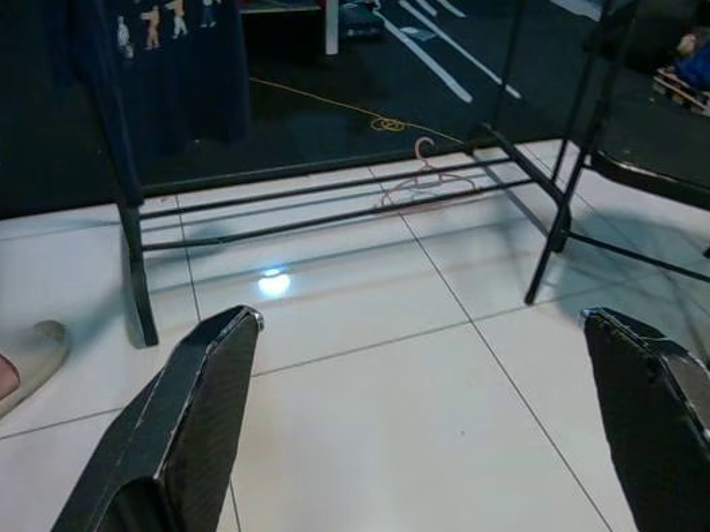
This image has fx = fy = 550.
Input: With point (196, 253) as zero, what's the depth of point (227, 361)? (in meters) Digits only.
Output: -1.13
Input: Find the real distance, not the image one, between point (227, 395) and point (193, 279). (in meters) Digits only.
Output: 1.11
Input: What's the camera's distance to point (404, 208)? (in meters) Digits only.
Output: 1.32
